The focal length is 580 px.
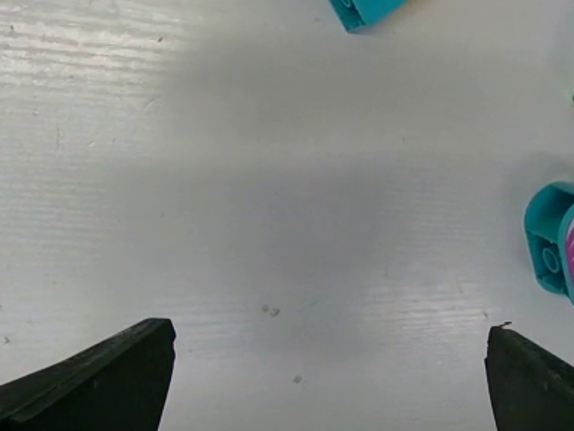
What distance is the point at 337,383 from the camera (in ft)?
0.956

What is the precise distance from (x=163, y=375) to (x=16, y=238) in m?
0.138

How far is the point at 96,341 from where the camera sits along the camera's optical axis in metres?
0.268

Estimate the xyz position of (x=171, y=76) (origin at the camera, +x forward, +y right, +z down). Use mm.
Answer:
(249, -46, -56)

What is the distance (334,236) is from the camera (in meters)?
0.274

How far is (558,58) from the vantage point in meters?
0.271

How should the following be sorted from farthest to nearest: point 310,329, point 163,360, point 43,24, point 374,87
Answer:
point 310,329 > point 374,87 > point 43,24 > point 163,360

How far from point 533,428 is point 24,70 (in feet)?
0.734

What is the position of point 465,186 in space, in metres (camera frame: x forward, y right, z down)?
(0.278, 0.087, -0.014)

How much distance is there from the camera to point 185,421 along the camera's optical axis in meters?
0.284

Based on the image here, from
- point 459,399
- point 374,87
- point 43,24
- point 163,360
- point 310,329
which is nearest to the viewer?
point 163,360

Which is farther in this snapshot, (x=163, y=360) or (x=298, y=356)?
(x=298, y=356)

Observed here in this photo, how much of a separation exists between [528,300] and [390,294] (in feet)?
0.262

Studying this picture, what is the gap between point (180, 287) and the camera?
268mm

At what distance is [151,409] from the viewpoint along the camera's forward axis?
0.449ft

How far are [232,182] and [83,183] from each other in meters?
0.061

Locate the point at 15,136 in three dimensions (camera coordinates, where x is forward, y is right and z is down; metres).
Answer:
(0.245, -0.107, -0.031)

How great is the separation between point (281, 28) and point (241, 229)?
0.087 metres

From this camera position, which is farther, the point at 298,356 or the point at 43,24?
the point at 298,356

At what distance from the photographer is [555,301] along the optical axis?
300 millimetres

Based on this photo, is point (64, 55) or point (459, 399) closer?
point (64, 55)

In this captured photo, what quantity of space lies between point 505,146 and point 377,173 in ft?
0.216

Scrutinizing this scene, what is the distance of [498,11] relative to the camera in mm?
262
